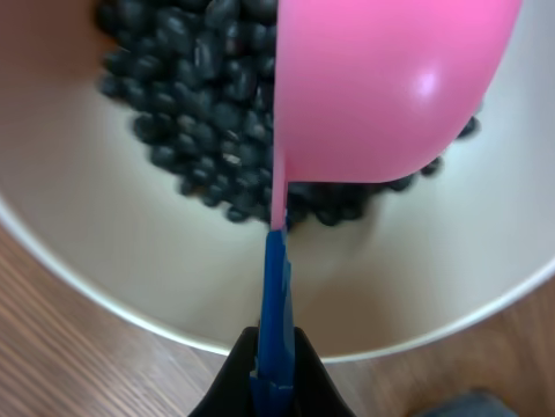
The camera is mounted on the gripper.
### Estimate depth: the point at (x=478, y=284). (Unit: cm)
Maybe 11.0 cm.

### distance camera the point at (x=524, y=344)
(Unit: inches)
10.3 in or so.

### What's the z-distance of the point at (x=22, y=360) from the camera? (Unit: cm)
The depth is 22.0 cm.

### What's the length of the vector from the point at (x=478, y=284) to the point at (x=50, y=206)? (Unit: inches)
Roughly 4.6 in in a straight line.

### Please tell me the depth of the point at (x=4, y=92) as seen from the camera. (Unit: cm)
8.3 cm from the camera.

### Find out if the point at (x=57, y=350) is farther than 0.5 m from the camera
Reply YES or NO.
NO

